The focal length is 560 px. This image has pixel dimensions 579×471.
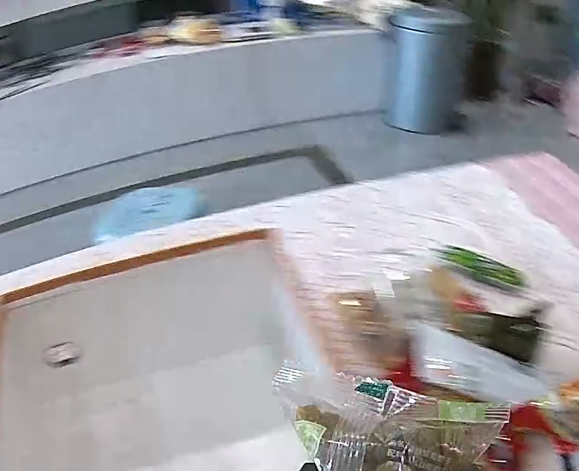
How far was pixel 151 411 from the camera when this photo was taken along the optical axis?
41.7 centimetres

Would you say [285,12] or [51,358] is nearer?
[51,358]

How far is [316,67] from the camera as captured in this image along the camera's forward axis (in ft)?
5.869

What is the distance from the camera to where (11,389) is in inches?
13.15

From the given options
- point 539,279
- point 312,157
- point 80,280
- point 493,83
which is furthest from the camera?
point 493,83

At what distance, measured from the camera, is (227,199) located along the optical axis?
149.7cm

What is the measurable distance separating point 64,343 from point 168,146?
1446mm

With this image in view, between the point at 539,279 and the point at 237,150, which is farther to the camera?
the point at 237,150

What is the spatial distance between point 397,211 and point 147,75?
1236mm

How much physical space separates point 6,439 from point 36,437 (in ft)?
0.208

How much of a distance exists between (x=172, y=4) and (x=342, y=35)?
2.011ft

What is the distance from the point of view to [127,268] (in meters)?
0.394

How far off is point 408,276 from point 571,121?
1.667 meters

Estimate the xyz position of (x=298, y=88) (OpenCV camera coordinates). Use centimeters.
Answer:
(1.6, -48.6, 181.6)

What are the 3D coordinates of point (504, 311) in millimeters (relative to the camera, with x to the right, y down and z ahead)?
(200, 68, 492)

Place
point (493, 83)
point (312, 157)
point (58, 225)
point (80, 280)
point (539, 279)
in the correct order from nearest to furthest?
point (80, 280) → point (539, 279) → point (58, 225) → point (312, 157) → point (493, 83)

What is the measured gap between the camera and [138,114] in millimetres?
1690

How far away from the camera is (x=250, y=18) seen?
1858mm

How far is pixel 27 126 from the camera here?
157.4 centimetres

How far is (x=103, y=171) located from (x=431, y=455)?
171.9cm

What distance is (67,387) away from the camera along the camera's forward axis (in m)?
0.429

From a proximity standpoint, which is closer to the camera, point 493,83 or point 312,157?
point 312,157

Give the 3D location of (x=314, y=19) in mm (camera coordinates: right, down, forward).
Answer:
(59, -738, 1813)
